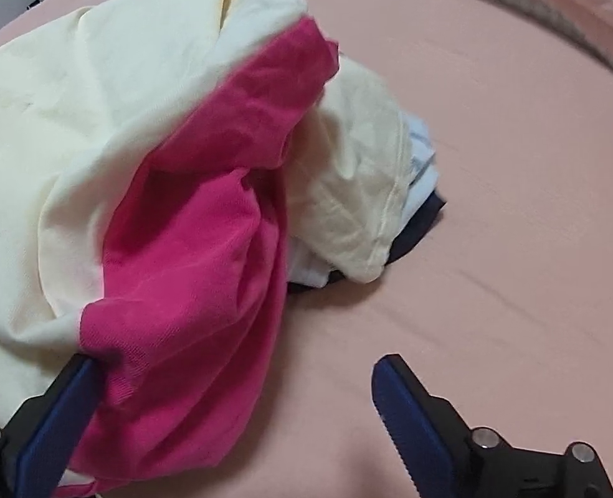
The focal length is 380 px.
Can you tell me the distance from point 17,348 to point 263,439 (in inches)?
5.71

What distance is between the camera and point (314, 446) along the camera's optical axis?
19.9 cm

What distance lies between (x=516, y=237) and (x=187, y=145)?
0.268 meters

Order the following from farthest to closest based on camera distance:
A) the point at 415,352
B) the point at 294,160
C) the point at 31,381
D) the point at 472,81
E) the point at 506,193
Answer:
the point at 472,81 → the point at 506,193 → the point at 415,352 → the point at 294,160 → the point at 31,381

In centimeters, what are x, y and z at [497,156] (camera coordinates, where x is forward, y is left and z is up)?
(32.3, -18.2, 8.5)

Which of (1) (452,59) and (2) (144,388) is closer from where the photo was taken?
(2) (144,388)

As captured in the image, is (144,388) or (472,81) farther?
(472,81)

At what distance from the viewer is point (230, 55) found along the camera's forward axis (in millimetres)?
115

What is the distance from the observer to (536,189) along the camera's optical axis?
305 millimetres

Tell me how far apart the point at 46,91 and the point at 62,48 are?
0.039 metres

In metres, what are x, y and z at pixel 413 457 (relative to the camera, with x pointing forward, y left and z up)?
(0.082, -0.028, -0.050)

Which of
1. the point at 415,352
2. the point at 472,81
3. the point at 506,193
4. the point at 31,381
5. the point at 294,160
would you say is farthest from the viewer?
the point at 472,81

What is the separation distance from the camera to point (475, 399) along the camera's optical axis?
21.5 centimetres

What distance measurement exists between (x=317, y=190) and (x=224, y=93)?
0.272 feet

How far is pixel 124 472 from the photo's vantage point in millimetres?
113

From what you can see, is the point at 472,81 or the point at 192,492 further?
the point at 472,81

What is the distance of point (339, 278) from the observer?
9.74 inches

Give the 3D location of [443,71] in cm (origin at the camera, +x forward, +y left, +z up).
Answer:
(39.7, -16.8, 20.4)

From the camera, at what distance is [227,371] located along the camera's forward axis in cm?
14.2

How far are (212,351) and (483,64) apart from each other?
47.8 cm

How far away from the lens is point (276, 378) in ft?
0.719

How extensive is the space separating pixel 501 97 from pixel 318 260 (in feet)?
1.061

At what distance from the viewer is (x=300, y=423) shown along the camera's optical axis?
0.206 metres
